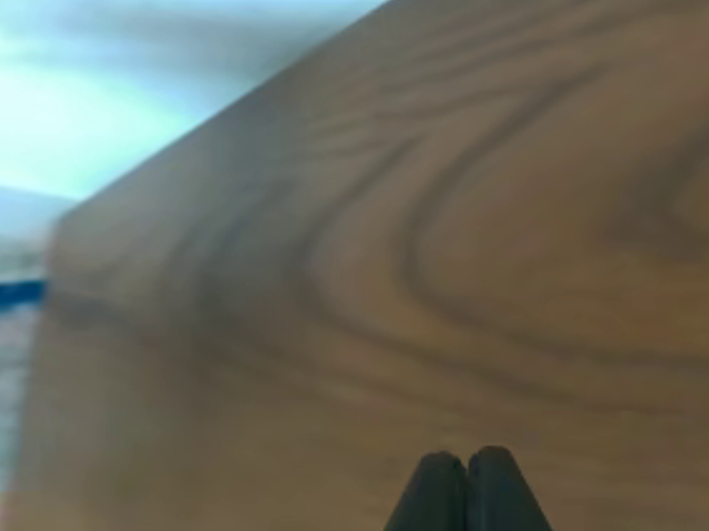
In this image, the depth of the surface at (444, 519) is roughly 0.078 metres.
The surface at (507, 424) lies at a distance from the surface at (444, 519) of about 0.147 metres.
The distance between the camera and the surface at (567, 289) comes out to 0.206 metres.
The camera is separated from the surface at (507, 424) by 0.220 metres.
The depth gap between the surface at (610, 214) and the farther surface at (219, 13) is 0.233 metres.
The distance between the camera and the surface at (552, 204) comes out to 0.217 metres.
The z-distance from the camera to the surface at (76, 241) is 0.862 metres.
